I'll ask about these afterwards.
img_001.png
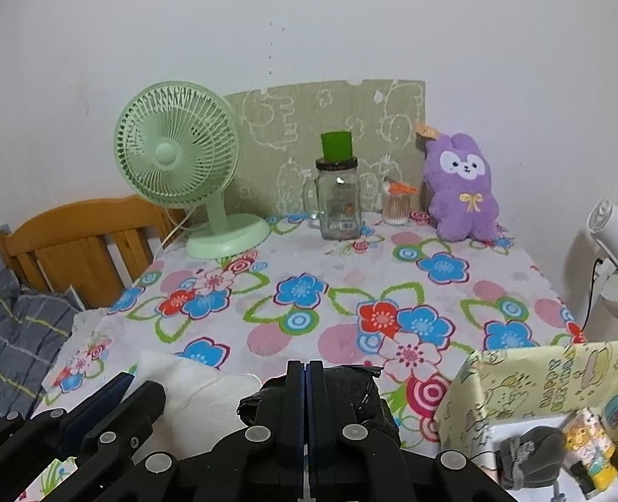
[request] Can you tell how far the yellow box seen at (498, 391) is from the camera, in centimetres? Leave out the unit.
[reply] 18.3
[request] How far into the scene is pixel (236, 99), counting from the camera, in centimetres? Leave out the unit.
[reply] 59.2
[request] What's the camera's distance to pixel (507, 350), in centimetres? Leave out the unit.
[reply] 17.2
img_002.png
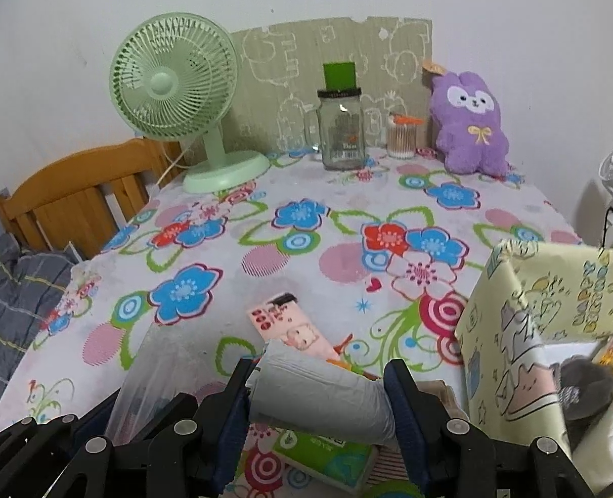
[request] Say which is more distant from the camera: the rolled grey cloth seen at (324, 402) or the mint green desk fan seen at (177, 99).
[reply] mint green desk fan
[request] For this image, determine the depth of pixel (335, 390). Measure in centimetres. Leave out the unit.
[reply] 9.6
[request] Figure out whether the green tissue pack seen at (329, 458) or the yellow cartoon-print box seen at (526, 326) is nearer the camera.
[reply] yellow cartoon-print box
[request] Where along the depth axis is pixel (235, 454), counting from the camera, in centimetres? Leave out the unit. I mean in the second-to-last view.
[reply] 6.4
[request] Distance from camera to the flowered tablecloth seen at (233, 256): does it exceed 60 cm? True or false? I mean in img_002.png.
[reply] False.
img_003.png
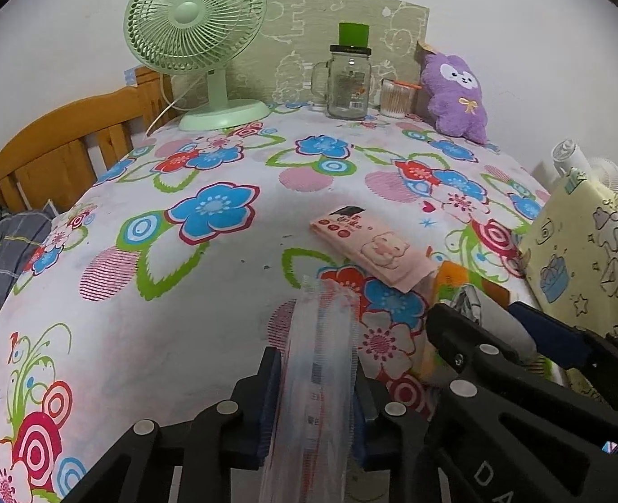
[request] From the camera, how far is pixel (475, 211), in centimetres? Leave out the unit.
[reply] 24.5
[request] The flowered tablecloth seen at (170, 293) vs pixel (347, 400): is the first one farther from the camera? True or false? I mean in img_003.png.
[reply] True.
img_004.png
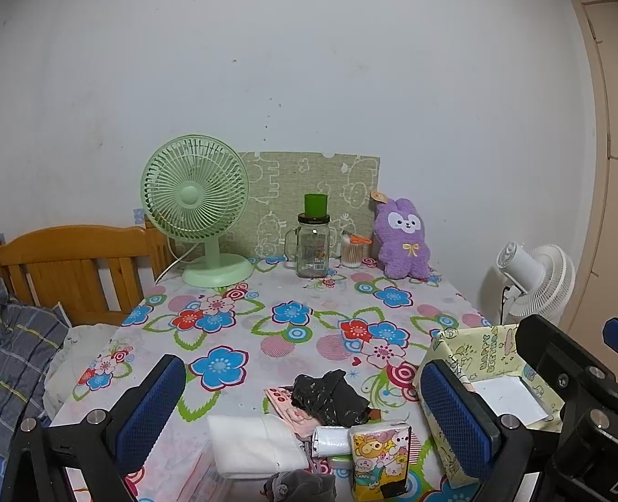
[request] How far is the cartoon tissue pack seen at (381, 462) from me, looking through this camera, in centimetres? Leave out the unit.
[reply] 18.3
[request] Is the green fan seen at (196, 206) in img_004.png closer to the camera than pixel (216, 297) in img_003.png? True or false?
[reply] False.
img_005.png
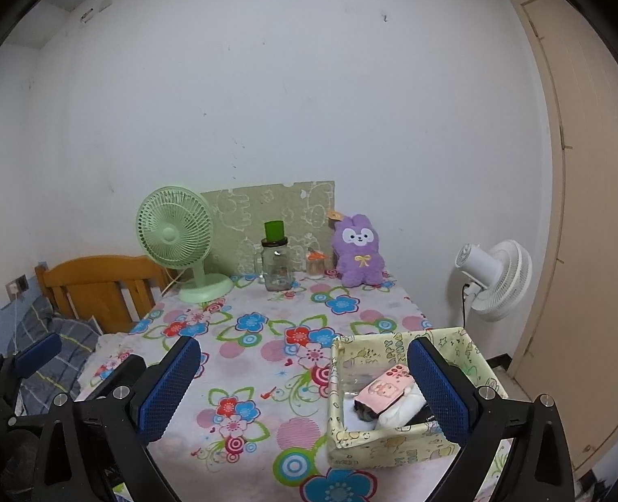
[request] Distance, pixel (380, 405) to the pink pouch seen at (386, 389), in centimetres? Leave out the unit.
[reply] 2.6
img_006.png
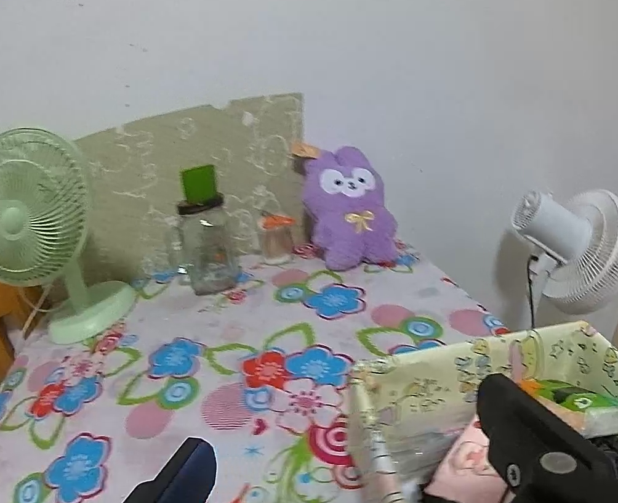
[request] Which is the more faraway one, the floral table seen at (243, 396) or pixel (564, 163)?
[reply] pixel (564, 163)
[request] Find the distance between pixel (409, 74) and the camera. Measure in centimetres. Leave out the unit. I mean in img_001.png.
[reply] 52.9
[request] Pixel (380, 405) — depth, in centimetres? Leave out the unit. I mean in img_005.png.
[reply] 22.9
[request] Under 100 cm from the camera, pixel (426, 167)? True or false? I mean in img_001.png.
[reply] True.
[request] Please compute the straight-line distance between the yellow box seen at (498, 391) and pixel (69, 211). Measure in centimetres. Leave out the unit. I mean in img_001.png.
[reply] 101.1
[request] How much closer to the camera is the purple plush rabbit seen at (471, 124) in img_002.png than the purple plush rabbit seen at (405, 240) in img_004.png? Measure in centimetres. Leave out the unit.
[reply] 21.2
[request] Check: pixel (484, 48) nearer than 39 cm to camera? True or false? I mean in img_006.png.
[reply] False.
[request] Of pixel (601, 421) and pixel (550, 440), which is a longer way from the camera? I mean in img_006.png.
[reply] pixel (601, 421)
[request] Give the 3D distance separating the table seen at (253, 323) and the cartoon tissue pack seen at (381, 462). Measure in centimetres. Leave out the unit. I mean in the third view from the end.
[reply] 32.9
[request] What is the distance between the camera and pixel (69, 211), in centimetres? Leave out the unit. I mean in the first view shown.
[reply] 71.1
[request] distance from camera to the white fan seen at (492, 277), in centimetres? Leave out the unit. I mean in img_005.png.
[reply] 64.6
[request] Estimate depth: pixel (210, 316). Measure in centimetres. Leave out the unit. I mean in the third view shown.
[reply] 14.8
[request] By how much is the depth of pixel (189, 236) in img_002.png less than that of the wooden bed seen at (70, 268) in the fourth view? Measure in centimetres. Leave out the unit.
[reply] 27.8
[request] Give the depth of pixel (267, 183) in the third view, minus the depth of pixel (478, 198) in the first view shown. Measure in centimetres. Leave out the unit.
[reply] -23.2
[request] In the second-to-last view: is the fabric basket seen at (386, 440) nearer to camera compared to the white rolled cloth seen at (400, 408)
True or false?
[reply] True.
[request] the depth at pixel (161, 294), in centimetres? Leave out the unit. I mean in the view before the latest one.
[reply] 81.1
